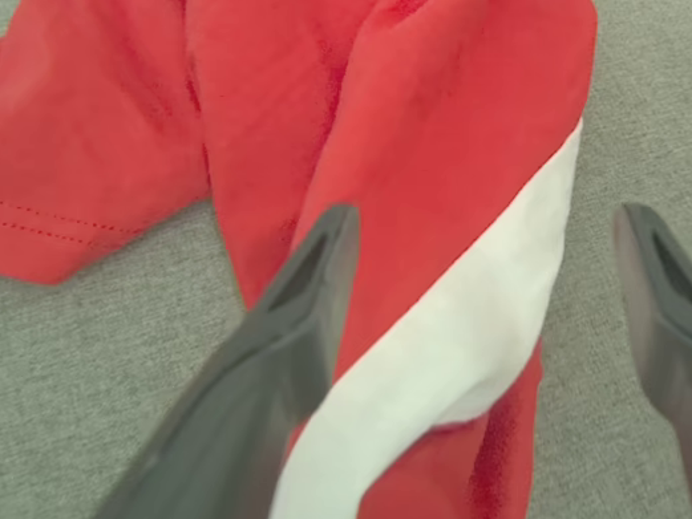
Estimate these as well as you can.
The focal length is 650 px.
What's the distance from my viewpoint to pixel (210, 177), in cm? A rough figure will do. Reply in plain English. Along the camera's viewing axis, pixel (210, 177) is 19 centimeters out.
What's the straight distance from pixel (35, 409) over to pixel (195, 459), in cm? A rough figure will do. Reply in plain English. The 3D distance between pixel (35, 409) and pixel (195, 459) comes to 12 centimeters.
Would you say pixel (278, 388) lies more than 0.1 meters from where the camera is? no
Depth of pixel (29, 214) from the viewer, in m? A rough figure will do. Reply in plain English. Pixel (29, 214) is at a depth of 0.18 meters.
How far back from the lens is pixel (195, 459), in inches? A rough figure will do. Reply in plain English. Along the camera's viewing axis, pixel (195, 459) is 3 inches out.
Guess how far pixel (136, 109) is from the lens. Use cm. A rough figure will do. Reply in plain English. The estimated depth of pixel (136, 109) from the camera is 18 centimeters.
